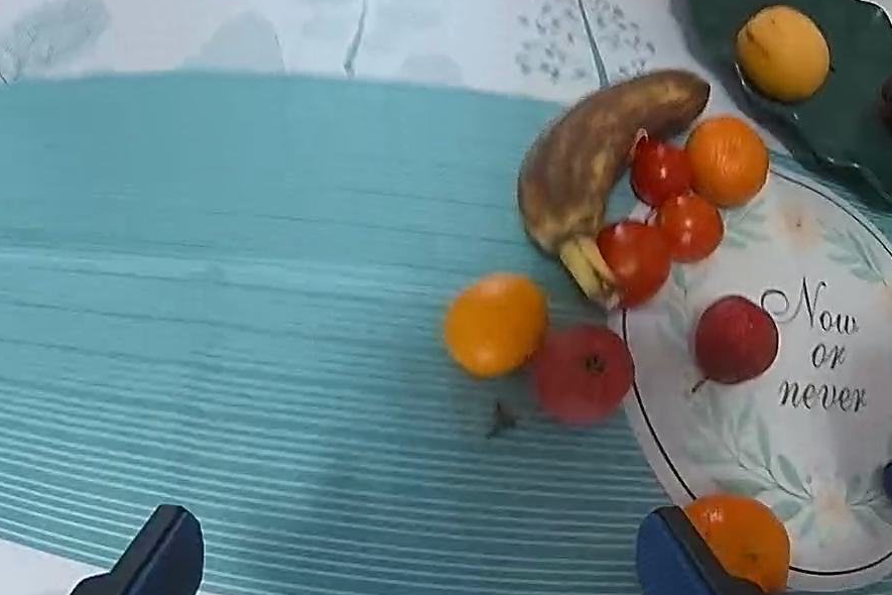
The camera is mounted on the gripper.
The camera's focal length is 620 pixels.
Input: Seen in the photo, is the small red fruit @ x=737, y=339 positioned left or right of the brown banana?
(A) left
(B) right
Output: B
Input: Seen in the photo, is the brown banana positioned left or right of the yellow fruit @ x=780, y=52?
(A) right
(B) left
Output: B
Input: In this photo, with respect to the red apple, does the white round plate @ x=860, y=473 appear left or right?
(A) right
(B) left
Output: A
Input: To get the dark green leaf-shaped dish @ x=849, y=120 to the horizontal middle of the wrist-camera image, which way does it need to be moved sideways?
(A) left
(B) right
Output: A
